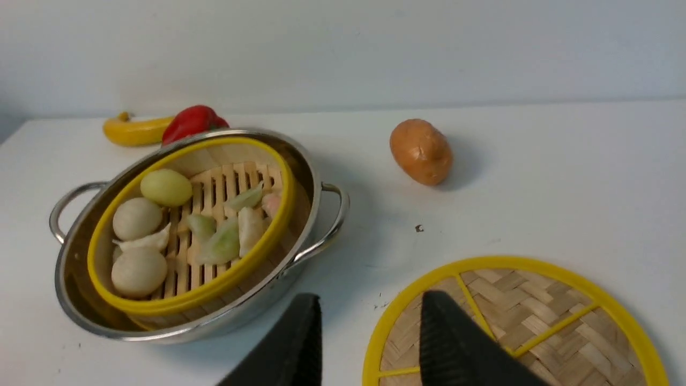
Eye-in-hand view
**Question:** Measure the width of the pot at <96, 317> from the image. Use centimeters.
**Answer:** around 26.6 cm

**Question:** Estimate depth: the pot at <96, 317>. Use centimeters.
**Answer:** around 43.8 cm

